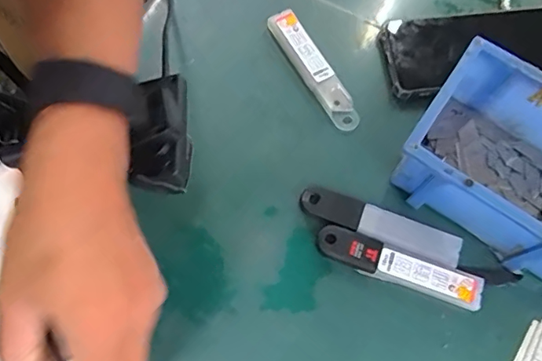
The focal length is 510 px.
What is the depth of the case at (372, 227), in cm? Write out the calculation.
Opposite edges: (301, 195), (459, 254)
Physical size ≈ 13.4 cm
Size in pixels = √((459 − 301)² + (254 − 195)²) = 169 px
Depth = focal length × physical size ÷ size in pixels = 510 × 13.4 ÷ 169 = 40.4 cm
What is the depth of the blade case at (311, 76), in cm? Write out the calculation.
Opposite edges: (275, 14), (354, 130)
Physical size ≈ 12.4 cm
Size in pixels = √((354 − 275)² + (130 − 14)²) = 140 px
Depth = focal length × physical size ÷ size in pixels = 510 × 12.4 ÷ 140 = 45.2 cm
